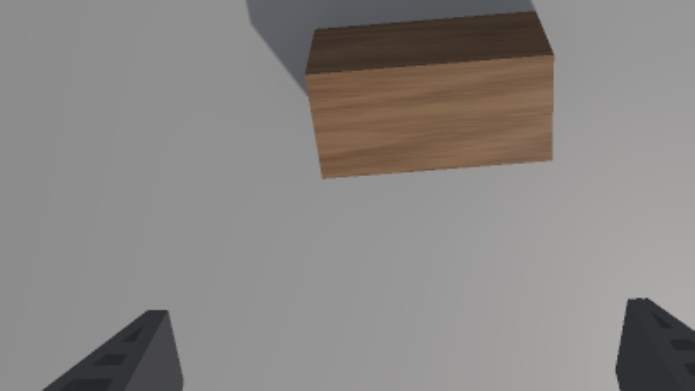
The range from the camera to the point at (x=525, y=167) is 19.9cm.
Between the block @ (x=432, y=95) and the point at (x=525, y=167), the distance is 4.8cm.
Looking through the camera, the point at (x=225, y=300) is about 22.9cm away.
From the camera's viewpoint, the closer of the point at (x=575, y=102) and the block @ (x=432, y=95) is the block @ (x=432, y=95).
